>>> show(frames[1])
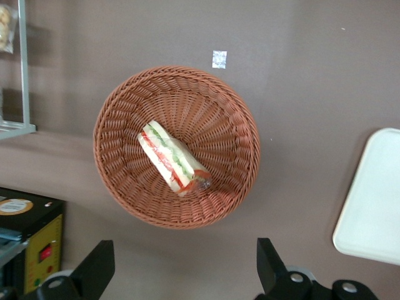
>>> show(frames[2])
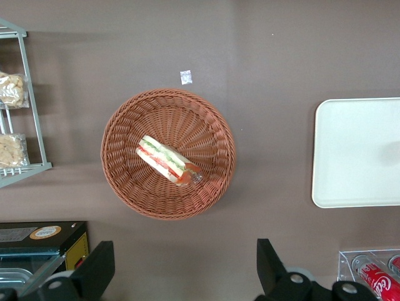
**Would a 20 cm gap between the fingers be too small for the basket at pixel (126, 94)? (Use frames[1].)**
Yes

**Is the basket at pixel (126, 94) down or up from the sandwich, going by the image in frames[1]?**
up

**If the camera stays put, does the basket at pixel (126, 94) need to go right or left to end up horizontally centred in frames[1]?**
right

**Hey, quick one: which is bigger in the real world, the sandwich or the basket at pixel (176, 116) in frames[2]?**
basket

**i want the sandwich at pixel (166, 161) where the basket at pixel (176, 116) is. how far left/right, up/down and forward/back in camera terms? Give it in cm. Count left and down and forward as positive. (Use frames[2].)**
-1.1, -10.1, +6.6

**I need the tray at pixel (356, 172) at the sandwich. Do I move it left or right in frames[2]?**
left

